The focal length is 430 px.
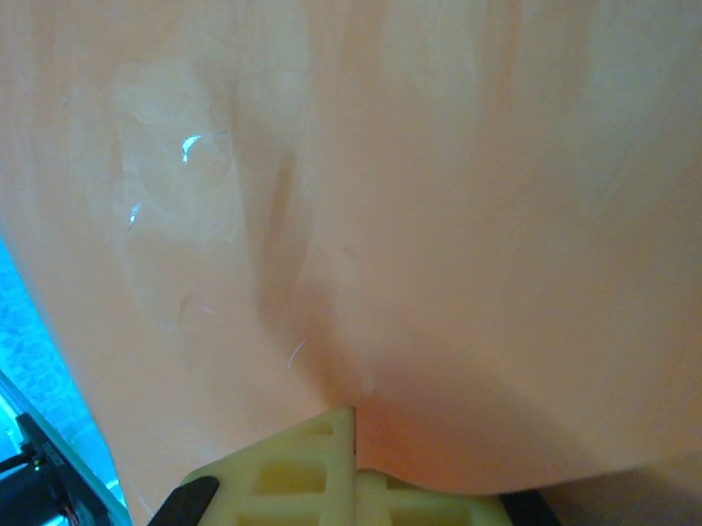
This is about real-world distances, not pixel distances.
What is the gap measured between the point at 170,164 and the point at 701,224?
131 mm

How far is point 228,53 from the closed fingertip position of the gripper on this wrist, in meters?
0.092

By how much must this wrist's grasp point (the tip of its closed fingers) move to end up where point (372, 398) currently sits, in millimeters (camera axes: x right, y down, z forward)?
(4, -9, -7)

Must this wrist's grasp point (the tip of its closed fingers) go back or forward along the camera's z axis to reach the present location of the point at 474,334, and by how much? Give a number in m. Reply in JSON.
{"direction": "back", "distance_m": 0.024}

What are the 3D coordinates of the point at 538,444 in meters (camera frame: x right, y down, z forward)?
(0.029, 0.027, 0.066)

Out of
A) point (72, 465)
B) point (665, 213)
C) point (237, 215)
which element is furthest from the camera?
point (72, 465)

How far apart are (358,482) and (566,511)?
33 millimetres

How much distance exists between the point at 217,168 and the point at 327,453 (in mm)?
83

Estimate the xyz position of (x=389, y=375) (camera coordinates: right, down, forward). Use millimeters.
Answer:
(7, 20, 82)

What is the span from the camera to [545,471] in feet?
0.217

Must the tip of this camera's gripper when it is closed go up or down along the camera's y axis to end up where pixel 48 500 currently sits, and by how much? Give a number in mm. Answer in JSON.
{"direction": "down", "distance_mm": 175}

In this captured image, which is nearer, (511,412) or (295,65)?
(511,412)

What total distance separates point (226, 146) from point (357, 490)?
8.9cm

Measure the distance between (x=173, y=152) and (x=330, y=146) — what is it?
0.065m

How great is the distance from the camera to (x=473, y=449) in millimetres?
70

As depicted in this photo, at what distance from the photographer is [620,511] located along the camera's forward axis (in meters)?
0.061

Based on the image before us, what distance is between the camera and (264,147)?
0.340 feet

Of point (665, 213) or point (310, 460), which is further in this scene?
point (310, 460)

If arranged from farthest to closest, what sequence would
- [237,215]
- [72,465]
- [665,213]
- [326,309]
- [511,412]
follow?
[72,465] > [237,215] > [326,309] > [511,412] > [665,213]

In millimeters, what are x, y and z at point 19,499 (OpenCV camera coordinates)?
(-290, 202, 374)

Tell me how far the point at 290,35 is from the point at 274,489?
0.085m

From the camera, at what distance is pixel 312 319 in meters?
0.093

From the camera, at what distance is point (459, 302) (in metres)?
0.070

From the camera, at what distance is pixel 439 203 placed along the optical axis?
66 mm

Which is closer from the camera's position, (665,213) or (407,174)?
(665,213)

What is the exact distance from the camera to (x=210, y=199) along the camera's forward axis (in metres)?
0.126

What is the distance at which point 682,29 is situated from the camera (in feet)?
0.143
